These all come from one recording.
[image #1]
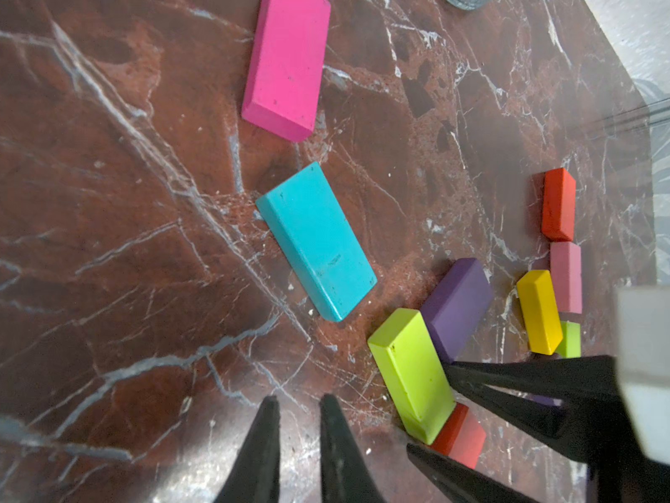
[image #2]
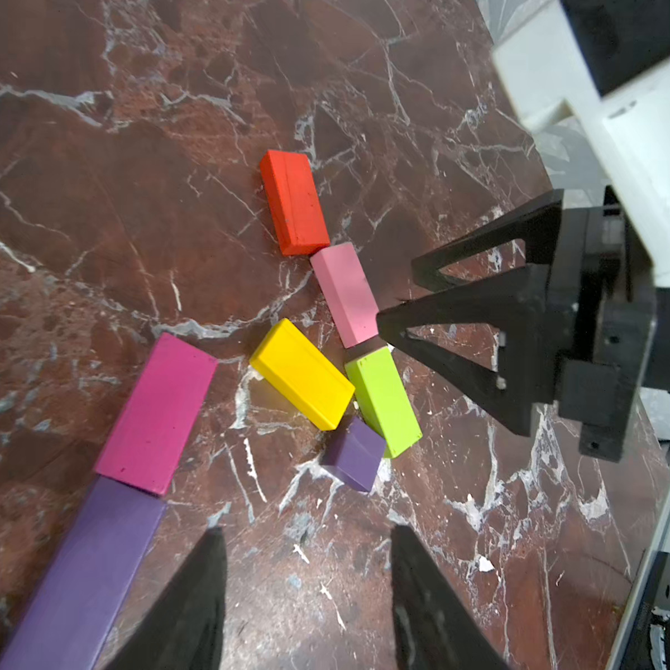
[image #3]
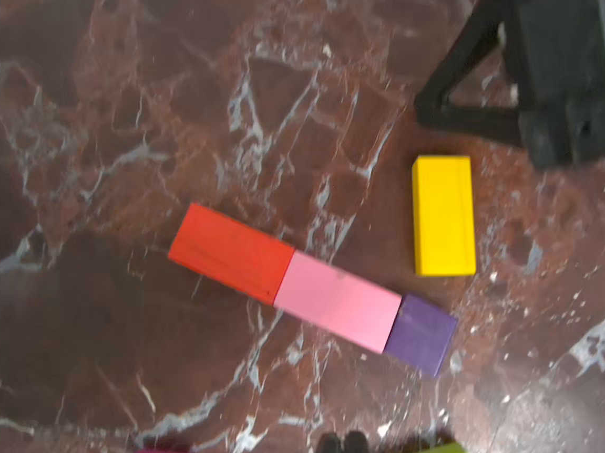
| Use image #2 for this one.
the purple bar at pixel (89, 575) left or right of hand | left |
